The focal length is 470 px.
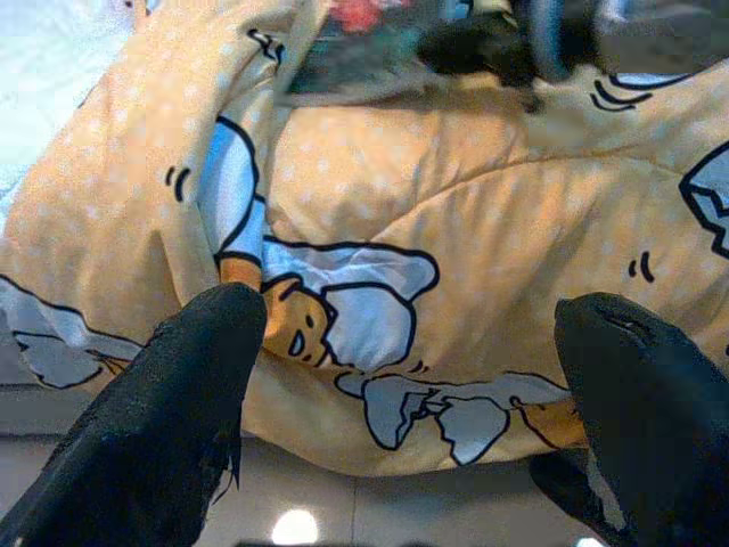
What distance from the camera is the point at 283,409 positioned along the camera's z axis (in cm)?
47.6

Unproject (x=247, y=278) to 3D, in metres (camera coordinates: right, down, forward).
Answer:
(-0.098, 0.002, 0.369)

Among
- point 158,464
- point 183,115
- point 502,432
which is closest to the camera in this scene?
point 158,464

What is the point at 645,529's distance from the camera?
0.070 m

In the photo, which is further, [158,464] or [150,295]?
[150,295]

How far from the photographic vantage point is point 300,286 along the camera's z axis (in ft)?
1.282

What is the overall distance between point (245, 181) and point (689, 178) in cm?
33.9

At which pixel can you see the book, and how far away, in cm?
[365, 51], 41.2 cm

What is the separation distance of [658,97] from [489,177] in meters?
0.136

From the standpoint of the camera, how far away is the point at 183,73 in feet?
1.160

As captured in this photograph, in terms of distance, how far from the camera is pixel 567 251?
0.372 metres

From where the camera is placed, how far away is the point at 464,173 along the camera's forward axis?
0.353m

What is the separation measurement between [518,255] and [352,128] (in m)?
0.166

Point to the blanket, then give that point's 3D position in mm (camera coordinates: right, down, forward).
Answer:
(434,261), at (50, -11, 375)

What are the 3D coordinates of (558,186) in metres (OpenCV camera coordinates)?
(0.143, -0.068, 0.357)

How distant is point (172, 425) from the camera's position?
0.063m

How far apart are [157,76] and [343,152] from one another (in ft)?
0.522

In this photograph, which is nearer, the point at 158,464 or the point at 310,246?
the point at 158,464

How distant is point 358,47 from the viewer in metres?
0.416
